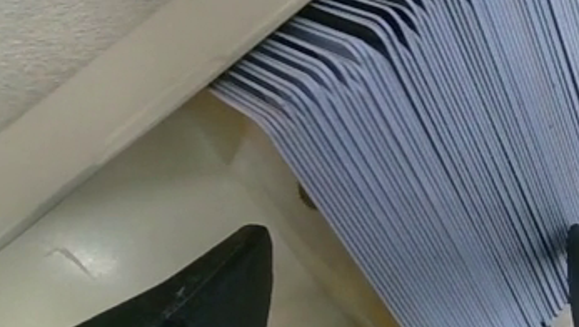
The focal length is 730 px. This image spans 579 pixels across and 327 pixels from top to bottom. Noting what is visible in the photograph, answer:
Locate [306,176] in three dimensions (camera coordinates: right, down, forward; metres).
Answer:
(0.003, 0.002, 0.113)

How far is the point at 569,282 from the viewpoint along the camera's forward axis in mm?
134

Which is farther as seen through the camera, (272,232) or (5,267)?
(272,232)

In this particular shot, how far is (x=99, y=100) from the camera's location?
13.1 cm

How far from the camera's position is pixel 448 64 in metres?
0.114

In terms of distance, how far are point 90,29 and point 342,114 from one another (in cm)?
6.4

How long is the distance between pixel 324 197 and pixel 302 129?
0.013 metres

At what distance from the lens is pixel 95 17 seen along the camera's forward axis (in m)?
0.150

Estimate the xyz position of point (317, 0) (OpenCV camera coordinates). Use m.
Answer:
(0.005, -0.026, 0.119)

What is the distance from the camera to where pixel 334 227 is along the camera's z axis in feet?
0.389

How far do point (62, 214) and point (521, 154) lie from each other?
3.85 inches

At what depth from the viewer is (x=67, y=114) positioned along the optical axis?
13.6 centimetres

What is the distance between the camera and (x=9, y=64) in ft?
0.487

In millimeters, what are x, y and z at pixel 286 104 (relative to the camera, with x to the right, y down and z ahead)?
(0, -9, 108)

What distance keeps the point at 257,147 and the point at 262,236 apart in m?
0.038

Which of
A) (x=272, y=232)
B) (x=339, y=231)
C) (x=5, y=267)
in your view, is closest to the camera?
(x=339, y=231)

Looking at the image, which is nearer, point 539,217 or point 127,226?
point 539,217

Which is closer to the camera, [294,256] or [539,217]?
[539,217]

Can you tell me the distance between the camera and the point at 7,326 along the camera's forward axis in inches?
6.76

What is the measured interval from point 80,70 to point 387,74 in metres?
0.070

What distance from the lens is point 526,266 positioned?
0.140m

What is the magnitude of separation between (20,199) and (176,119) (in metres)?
0.052

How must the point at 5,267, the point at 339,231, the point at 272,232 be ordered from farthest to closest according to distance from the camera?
the point at 272,232 > the point at 5,267 > the point at 339,231
